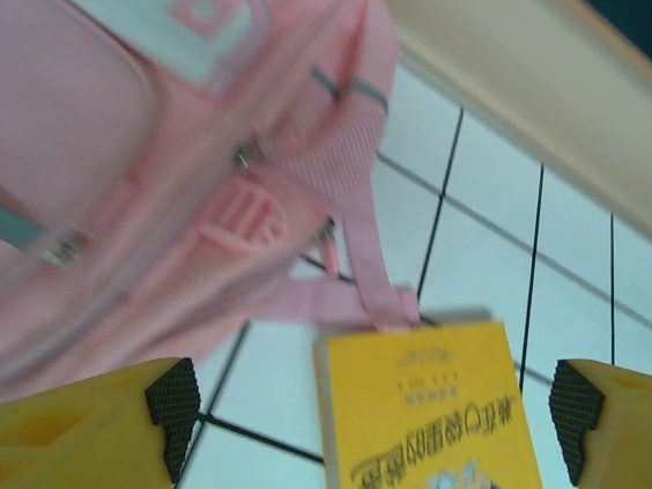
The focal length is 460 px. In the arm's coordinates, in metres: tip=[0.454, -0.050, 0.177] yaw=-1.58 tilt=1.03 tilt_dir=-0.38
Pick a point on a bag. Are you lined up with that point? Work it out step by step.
Bag: pixel (173, 132)
Going straight down, the gripper lands at: (199, 415)
Error right in the picture ≈ -0.043 m
Error up in the picture ≈ 0.116 m
Picture right, in the arm's axes = (cos(yaw), sin(yaw)) = (cos(-1.58), sin(-1.58)) = (-0.009, -1.000)
Picture up, in the arm's axes = (-sin(yaw), cos(yaw)) = (1.000, -0.009)
Move = error right × picture right + error up × picture up = -0.043 × (-0.009, -1.000) + 0.116 × (1.000, -0.009) = (0.116, 0.042) m
New position = tip + move = (0.454, -0.050) + (0.116, 0.042) = (0.570, -0.008) m
Distance to move = √(0.116² + 0.042²) = 0.123 m
Lined up (within 0.02 m)? 0.123 ≥ 0.02, so no
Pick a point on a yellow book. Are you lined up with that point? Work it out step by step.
Yellow book: pixel (428, 414)
Going straight down, the gripper lands at: (199, 415)
Error right in the picture ≈ 0.125 m
Error up in the picture ≈ 0.003 m
Picture right, in the arm's axes = (cos(yaw), sin(yaw)) = (cos(-1.58), sin(-1.58)) = (-0.009, -1.000)
Picture up, in the arm's axes = (-sin(yaw), cos(yaw)) = (1.000, -0.009)
Move = error right × picture right + error up × picture up = 0.125 × (-0.009, -1.000) + 0.003 × (1.000, -0.009) = (0.002, -0.125) m
New position = tip + move = (0.454, -0.050) + (0.002, -0.125) = (0.456, -0.175) m
Distance to move = √(0.002² + (-0.125)²) = 0.125 m
Lined up (within 0.02 m)? 0.125 ≥ 0.02, so no
